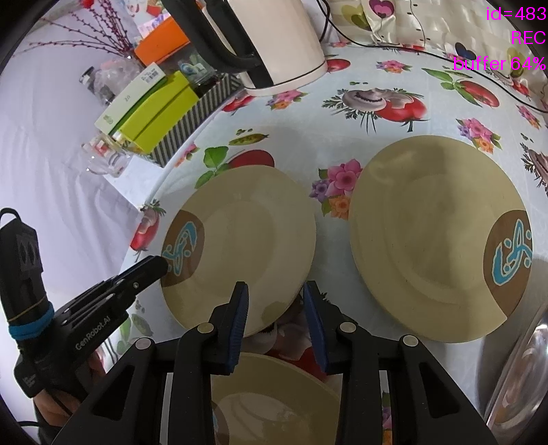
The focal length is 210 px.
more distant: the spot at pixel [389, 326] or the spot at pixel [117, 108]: the spot at pixel [117, 108]
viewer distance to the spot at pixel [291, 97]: 24.1 centimetres
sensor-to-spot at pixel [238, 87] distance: 33.8 centimetres
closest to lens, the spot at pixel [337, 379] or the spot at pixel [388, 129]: the spot at pixel [337, 379]
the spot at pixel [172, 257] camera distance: 18.2 centimetres
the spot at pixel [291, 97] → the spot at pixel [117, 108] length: 28.5 centimetres
